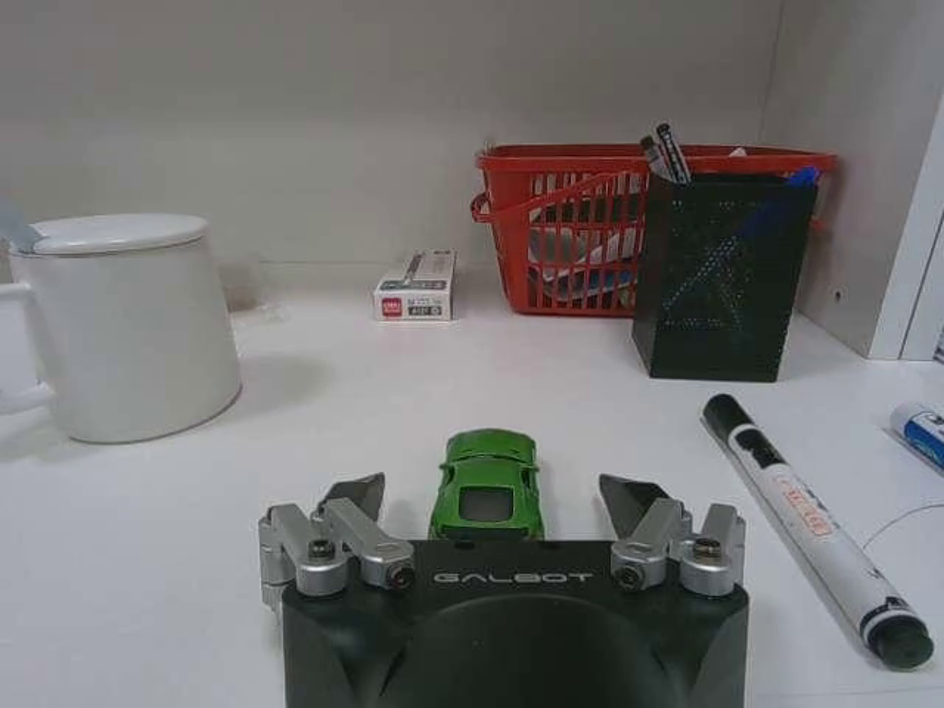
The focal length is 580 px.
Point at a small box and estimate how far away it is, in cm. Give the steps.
Pixel: (416, 285)
Endpoints: (376, 286), (452, 286)
Size in the image = 452 - 376 = 76 px
Real size ≈ 5.7 cm
Distance from the camera = focal length · real size / size in the image = 580 · 5.7 / 76 = 43.5 cm
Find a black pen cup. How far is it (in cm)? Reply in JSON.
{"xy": [722, 273], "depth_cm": 30.6}
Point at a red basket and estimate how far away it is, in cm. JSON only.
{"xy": [586, 220], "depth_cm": 39.5}
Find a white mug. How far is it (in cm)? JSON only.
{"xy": [129, 326], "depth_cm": 25.5}
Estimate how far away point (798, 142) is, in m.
0.455
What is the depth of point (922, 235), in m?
0.325
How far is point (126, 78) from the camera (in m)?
0.556
